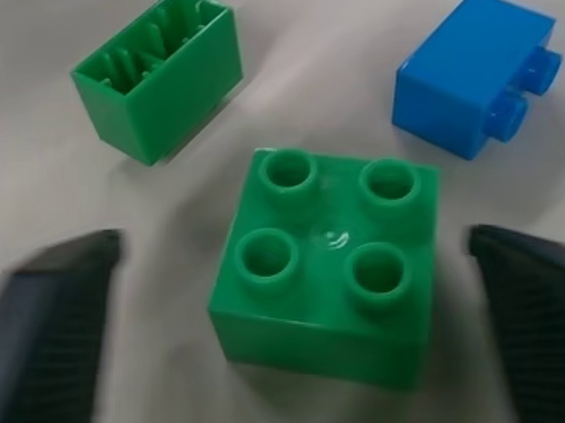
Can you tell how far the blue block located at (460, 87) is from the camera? 12.0 cm
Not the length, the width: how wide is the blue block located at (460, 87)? 2.4 cm
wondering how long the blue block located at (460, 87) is 3.4 cm
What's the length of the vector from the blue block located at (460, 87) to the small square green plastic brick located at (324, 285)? 5.3 cm
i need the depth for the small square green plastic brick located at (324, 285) 9.2 cm
